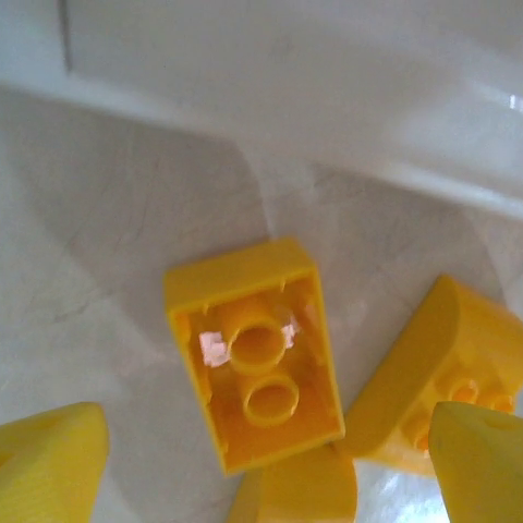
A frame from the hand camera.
If the curved yellow brick seen at x=446, y=371 were stacked directly on top of the upside-down yellow brick seen at x=255, y=354, which way would the curved yellow brick seen at x=446, y=371 have to shift sideways in the image: right or left? -> left
If the robot grabbed the curved yellow brick seen at x=446, y=371 when it meant to grab the upside-down yellow brick seen at x=255, y=354, did it err to the left or right? -> right
